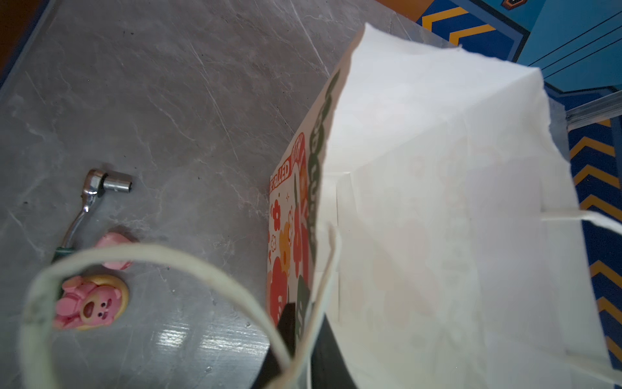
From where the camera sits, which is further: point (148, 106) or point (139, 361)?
point (148, 106)

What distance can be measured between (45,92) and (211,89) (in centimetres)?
19.8

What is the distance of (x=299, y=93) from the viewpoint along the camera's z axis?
38.2cm

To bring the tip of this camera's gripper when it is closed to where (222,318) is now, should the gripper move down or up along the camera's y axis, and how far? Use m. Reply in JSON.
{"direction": "down", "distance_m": 0.110}

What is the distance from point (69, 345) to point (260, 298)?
0.21 meters

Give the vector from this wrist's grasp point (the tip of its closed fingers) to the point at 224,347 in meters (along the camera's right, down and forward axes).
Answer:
(-0.103, 0.143, 0.194)

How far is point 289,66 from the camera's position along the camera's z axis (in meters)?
0.39

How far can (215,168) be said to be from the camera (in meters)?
0.32

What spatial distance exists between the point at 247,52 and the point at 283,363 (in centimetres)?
41.1

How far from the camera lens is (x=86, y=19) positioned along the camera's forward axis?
0.30 m

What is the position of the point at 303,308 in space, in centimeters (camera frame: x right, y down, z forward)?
(0.0, 4.1, 8.1)

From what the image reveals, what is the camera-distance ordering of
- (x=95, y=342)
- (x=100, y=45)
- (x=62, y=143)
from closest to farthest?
(x=95, y=342) < (x=62, y=143) < (x=100, y=45)

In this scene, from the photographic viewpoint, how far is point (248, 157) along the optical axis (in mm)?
337

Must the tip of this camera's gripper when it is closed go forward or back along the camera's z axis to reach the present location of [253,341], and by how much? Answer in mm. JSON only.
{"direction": "forward", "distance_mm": 205}

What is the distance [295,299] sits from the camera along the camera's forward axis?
0.282ft

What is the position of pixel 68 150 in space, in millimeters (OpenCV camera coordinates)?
(-295, -47, 273)

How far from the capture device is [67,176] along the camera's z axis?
269 millimetres

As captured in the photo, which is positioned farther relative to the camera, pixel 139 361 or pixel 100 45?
pixel 100 45

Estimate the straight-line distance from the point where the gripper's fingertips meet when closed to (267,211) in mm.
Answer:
244

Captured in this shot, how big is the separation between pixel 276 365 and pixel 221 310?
27.3 cm

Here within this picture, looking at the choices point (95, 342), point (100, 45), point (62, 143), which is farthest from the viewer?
point (100, 45)

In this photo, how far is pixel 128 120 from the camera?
298 mm

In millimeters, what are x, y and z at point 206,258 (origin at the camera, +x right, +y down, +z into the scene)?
(-133, 87, 298)

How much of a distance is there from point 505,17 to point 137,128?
742 mm

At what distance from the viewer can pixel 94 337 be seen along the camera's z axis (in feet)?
0.83

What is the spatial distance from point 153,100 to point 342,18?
37.9cm
